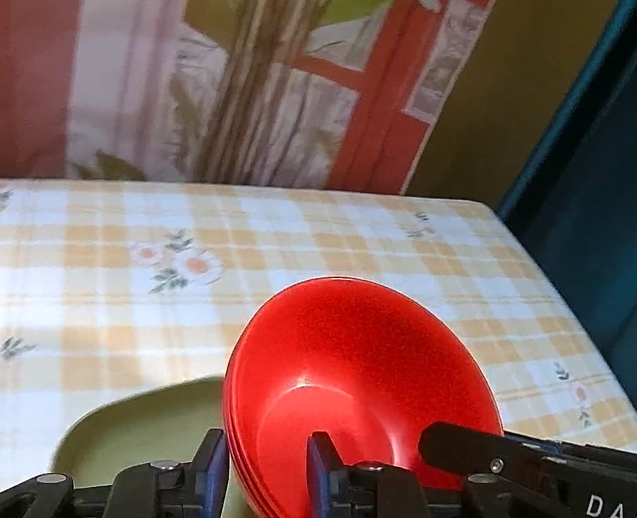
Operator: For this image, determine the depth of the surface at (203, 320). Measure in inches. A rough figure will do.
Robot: 12 inches.
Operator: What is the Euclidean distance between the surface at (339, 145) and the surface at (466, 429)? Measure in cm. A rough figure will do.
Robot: 41 centimetres.
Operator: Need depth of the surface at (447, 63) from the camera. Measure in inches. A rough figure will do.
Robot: 21 inches.
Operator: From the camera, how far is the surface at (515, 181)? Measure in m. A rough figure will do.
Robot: 0.72 metres.
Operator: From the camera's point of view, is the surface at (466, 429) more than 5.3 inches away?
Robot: Yes.
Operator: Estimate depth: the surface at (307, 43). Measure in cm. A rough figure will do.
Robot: 47 centimetres.
